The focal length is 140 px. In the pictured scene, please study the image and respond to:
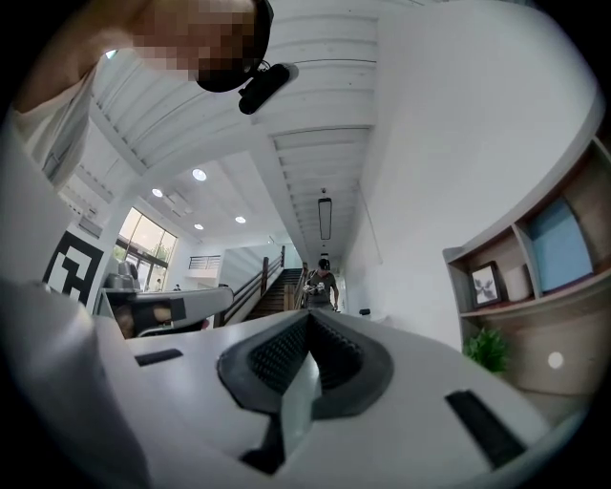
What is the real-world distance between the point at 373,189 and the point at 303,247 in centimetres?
251.1

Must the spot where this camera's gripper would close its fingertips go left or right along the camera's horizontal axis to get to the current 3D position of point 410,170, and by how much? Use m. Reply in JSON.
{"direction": "right", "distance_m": 0.681}

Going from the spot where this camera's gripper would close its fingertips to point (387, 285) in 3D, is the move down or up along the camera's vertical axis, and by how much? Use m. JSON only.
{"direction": "down", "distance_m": 0.405}

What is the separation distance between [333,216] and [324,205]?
83.9cm

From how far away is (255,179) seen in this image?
414.3cm

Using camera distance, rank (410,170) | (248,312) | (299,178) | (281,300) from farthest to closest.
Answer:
(281,300) → (248,312) → (299,178) → (410,170)

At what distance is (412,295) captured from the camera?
0.890 m

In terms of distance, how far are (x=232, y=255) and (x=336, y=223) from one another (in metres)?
2.467

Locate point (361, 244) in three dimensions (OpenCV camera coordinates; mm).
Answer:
(828, 50, 2301)

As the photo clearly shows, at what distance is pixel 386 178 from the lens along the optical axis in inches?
46.82

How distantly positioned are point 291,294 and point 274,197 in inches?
62.62

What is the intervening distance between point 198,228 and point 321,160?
7.710 metres

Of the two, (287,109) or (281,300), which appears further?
(281,300)

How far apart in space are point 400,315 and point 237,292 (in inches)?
126.44

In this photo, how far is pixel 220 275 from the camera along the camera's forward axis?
99.83 inches

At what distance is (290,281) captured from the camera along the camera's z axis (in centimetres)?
519.0

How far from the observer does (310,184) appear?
2110mm

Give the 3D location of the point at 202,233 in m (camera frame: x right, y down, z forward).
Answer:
(-5.960, -0.411, 6.804)

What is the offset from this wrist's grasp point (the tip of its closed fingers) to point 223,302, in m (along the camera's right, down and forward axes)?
(-0.078, 0.006, 0.014)

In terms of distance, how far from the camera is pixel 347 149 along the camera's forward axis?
5.236ft

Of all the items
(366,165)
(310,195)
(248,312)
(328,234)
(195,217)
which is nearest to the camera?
(366,165)

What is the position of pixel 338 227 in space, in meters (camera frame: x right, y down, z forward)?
(0.615, -0.299, 3.201)

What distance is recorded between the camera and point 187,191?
4317 millimetres

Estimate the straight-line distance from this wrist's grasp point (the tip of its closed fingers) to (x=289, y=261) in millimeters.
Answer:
6942

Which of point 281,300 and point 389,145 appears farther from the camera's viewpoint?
point 281,300

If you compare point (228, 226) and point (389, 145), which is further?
point (228, 226)

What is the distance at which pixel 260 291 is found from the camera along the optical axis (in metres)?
4.177
